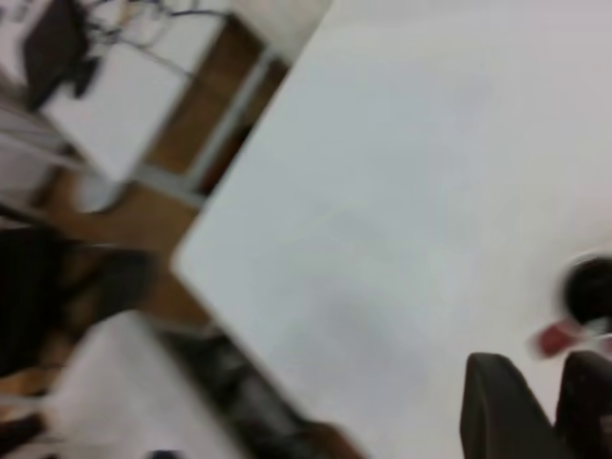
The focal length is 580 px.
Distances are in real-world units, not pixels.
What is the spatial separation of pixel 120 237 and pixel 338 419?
2085 millimetres

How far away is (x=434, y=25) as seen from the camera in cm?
80.3

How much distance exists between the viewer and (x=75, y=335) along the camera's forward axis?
2267mm

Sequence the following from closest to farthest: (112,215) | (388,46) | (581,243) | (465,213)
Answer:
(581,243) < (465,213) < (388,46) < (112,215)

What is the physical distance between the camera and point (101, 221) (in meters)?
2.729

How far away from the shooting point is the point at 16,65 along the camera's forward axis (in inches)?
70.62

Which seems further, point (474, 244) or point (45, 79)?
point (45, 79)

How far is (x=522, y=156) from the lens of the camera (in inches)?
26.77

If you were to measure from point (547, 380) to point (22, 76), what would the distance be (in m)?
1.664

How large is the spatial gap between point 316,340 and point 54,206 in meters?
2.593

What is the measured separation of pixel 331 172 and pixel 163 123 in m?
0.580

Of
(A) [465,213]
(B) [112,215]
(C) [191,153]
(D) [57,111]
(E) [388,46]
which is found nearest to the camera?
(A) [465,213]

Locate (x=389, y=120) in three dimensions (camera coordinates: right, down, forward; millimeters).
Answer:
(122, -158, 804)

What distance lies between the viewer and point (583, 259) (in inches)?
23.26

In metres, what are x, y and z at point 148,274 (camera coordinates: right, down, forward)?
(-0.582, 0.153, 2.230)

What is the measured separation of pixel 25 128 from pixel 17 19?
2.819ft

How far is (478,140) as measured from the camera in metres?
0.718

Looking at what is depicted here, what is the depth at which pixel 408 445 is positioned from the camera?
0.661 metres

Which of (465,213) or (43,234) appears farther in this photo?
(43,234)

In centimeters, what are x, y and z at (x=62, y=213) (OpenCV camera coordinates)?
(-119.7, -10.7, 294.3)

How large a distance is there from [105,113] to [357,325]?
3.111ft

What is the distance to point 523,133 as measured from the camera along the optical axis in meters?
0.687

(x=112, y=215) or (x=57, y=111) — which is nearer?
(x=57, y=111)
